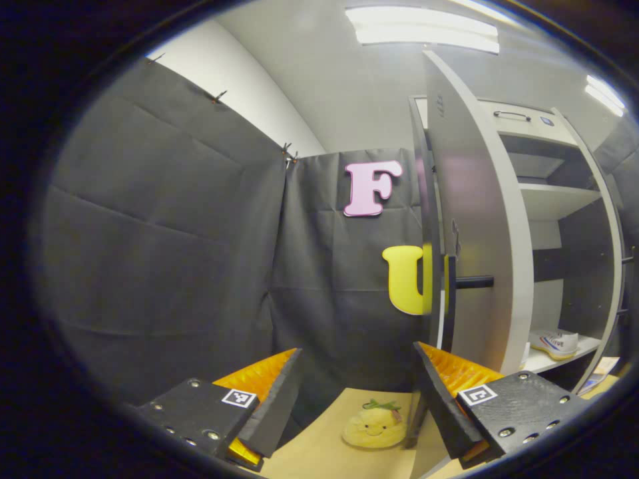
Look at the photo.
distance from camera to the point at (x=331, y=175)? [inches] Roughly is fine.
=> The depth is 45 inches.
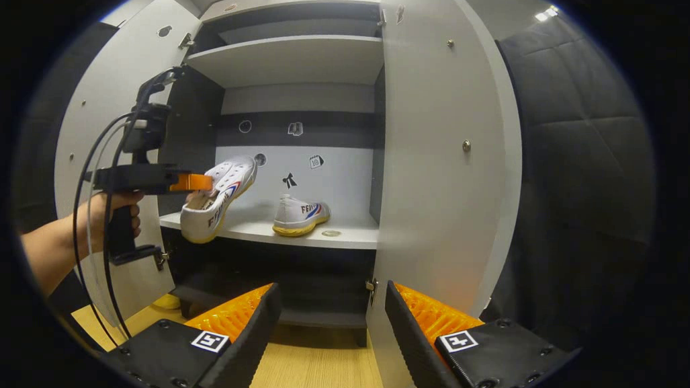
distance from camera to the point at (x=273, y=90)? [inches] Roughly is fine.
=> The depth is 23 inches.
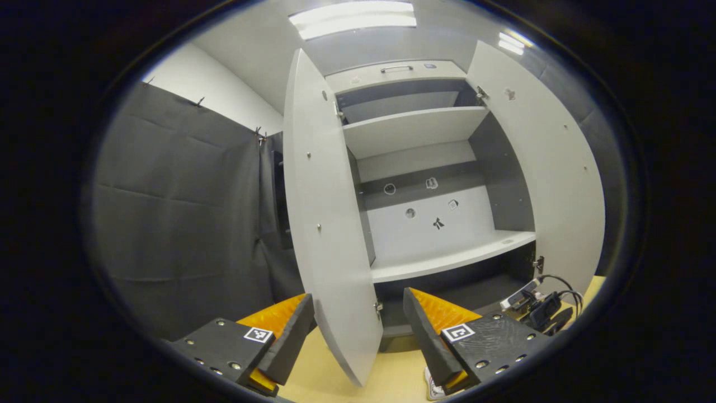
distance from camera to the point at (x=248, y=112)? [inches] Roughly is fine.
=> The depth is 65 inches.
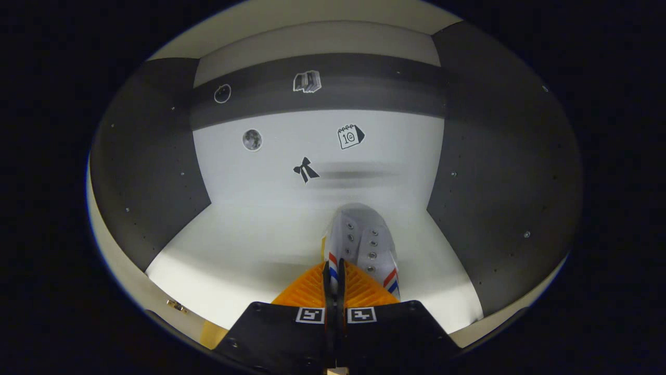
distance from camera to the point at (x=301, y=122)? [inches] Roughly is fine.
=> The depth is 9 inches.
